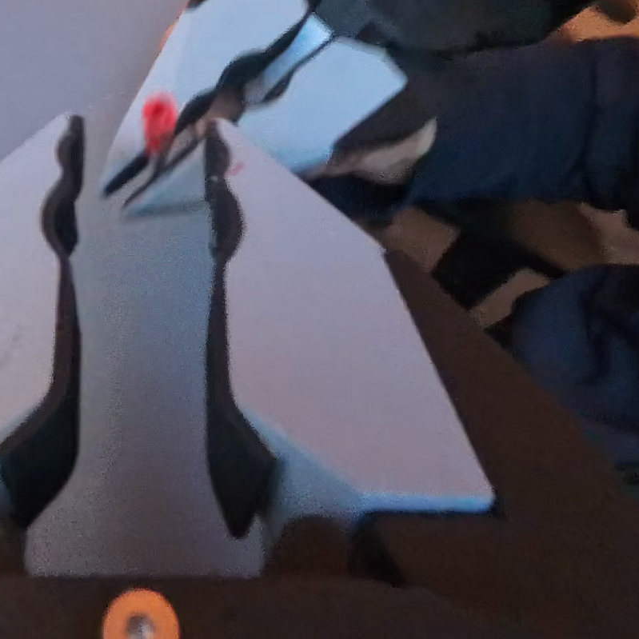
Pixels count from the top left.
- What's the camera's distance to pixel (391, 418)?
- 3.1 inches
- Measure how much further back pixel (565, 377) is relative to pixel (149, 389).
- 4.4 inches
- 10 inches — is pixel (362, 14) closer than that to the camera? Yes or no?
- yes
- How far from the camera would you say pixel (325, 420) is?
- 3.0 inches
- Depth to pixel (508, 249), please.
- 20.0 inches
